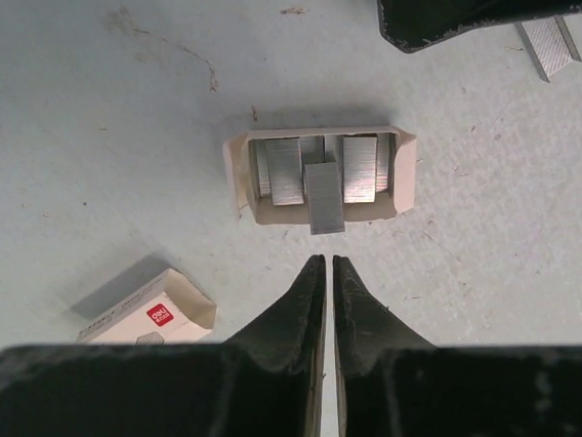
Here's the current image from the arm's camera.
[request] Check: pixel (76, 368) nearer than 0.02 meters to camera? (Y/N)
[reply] N
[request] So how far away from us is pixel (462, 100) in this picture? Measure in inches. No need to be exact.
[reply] 6 inches
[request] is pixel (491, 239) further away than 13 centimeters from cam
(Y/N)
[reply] Y
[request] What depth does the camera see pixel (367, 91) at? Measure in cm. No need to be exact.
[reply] 16 centimeters
